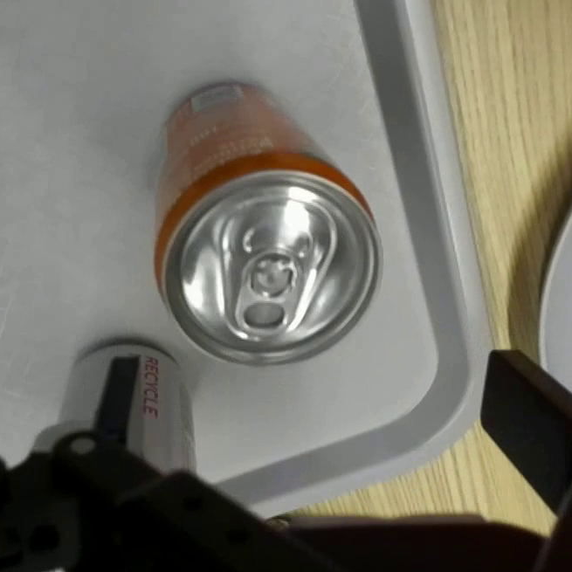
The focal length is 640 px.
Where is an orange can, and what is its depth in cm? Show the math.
Location: (267, 237)
Opposite edges: (168, 308), (327, 158)
Size in the image = √((327 − 168)² + (308 − 158)²) = 219 px
Real size ≈ 5.4 cm
Distance = focal length × real size ÷ size in the image = 640 × 5.4 ÷ 219 = 15.8 cm
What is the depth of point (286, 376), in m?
0.298
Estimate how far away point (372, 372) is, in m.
0.300
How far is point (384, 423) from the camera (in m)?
0.315
